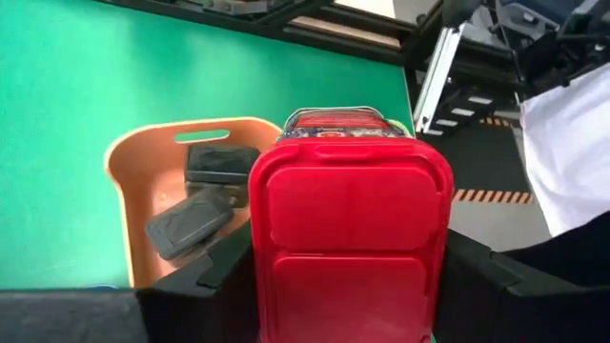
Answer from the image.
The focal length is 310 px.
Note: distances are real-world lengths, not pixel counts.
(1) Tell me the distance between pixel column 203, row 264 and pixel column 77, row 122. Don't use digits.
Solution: thirty-two centimetres
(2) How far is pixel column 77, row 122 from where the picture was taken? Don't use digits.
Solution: thirty centimetres
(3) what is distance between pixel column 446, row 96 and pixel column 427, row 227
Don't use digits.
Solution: fifty-three centimetres
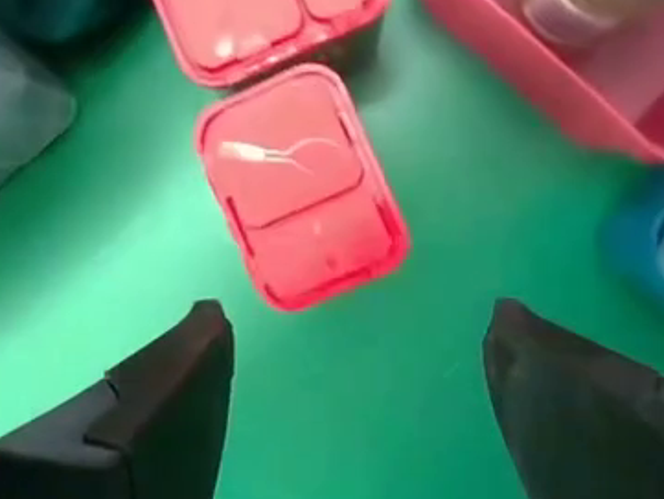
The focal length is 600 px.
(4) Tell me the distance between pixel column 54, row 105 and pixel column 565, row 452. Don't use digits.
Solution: twenty-two centimetres
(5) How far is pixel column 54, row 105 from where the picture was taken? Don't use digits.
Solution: twenty-three centimetres
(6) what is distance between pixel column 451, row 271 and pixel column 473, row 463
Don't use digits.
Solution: eight centimetres
